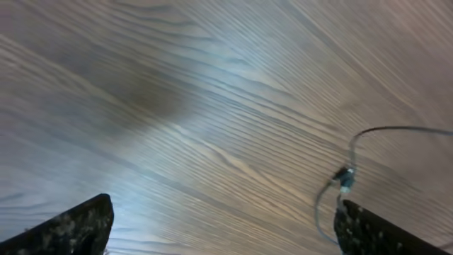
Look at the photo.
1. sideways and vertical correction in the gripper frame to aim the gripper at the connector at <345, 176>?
Right: 20.5 cm, down: 17.8 cm
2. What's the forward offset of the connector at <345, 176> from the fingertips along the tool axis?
Approximately 24.8 cm
